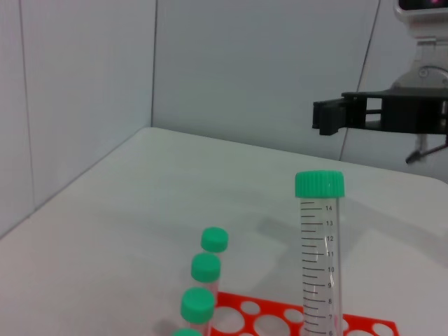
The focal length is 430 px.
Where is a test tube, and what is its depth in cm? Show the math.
Position in the image: (198, 300)
Endpoints: (181, 308), (213, 313)
Span in pixels = √((213 − 181)² + (313 − 308)²) = 32 px
Actual span ≈ 2.1 cm
Distance from the camera = focal length × actual span / span in pixels = 430 × 2.1 / 32 = 28.2 cm
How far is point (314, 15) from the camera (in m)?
0.748
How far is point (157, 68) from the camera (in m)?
0.835
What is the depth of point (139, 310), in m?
0.413
